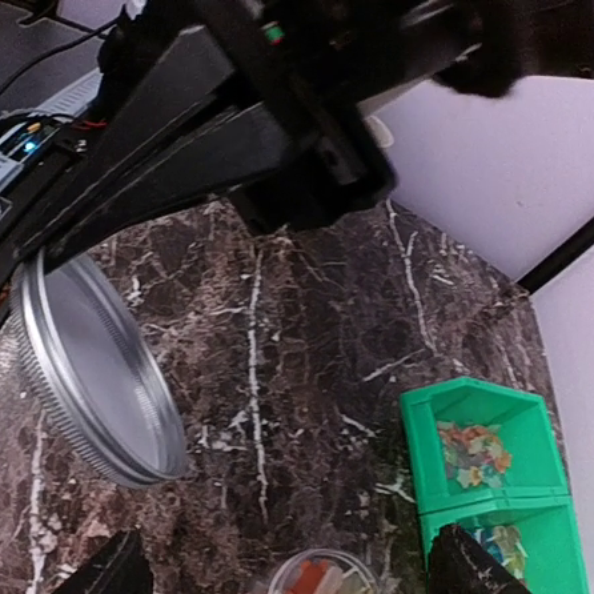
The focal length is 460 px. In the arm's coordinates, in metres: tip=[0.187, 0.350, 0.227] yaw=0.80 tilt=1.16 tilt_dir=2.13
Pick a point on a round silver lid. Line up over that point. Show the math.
Round silver lid: pixel (112, 362)
Going straight down, the gripper lands at: (124, 584)
Offset right in the picture ≈ -0.043 m
Offset up in the picture ≈ 0.069 m
Picture right, in the arm's axes = (cos(yaw), sin(yaw)) = (cos(0.80), sin(0.80)) = (0.697, 0.717)
Picture up, in the arm's axes = (-sin(yaw), cos(yaw)) = (-0.717, 0.697)
Move = offset right * picture right + offset up * picture up = -0.043 * (0.697, 0.717) + 0.069 * (-0.717, 0.697) = (-0.079, 0.017) m
Goal = tip + move = (0.187, 0.350) + (-0.079, 0.017) = (0.108, 0.367) m
Distance to move = sqrt((-0.079)^2 + 0.017^2) = 0.081 m
Lined up before moving (within 0.02 m)? 0.081 >= 0.02, so no
